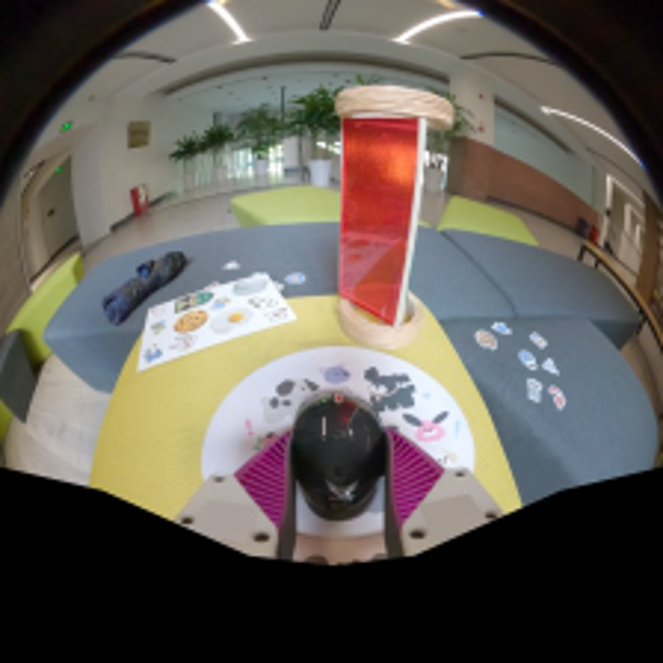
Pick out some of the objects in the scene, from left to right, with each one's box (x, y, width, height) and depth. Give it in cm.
dark blue folded umbrella: [104, 252, 82, 74], 39.9 cm
red fire extinguisher: [130, 184, 18, 32], 327.5 cm
small sticker: [142, 343, 21, 21], 26.3 cm
green potted plant: [169, 133, 32, 56], 408.8 cm
green potted plant: [201, 124, 33, 60], 410.6 cm
lime green ottoman: [231, 186, 109, 42], 95.2 cm
green potted plant: [234, 104, 47, 74], 416.7 cm
green potted plant: [423, 89, 51, 103], 331.6 cm
lime green ottoman: [438, 195, 101, 51], 99.4 cm
small sticker: [474, 329, 23, 20], 35.6 cm
small sticker: [518, 349, 21, 21], 32.2 cm
small sticker: [527, 379, 15, 24], 27.6 cm

